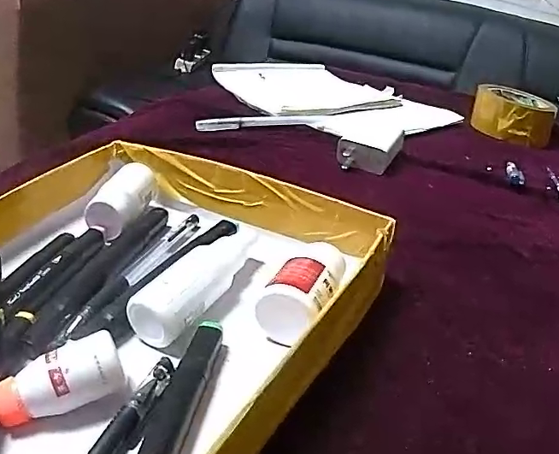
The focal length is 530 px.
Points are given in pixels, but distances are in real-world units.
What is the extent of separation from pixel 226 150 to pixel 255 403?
0.335m

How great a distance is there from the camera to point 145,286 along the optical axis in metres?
0.255

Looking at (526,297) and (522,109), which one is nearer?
(526,297)

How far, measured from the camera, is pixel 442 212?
40.2 centimetres

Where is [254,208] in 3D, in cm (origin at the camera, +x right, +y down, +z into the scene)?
(-1.7, -1.2, 34.6)

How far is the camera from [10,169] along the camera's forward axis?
0.430 m

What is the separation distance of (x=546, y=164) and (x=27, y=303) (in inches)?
20.67

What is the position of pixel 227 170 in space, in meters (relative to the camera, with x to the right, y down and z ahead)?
(-0.035, -0.038, 0.349)

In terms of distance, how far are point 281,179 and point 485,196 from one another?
17.9 centimetres

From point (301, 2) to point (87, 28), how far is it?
67.6cm

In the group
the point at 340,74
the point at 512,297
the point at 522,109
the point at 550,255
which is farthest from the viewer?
the point at 340,74

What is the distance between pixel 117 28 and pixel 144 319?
4.635 feet

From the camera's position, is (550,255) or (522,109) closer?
(550,255)

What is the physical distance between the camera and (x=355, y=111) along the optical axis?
61.1cm

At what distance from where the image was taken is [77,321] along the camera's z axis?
0.253 meters

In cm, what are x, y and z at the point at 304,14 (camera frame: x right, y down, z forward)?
(5.5, -68.8, 160.0)

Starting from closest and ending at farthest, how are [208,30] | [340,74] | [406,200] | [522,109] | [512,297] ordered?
[512,297] → [406,200] → [522,109] → [340,74] → [208,30]

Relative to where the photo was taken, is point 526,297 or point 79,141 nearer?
point 526,297

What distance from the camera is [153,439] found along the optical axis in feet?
0.626

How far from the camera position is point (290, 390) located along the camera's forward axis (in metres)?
0.203

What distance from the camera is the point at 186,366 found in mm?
227

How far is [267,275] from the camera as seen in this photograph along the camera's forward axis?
30.6 centimetres

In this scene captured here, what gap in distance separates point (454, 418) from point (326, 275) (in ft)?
0.309
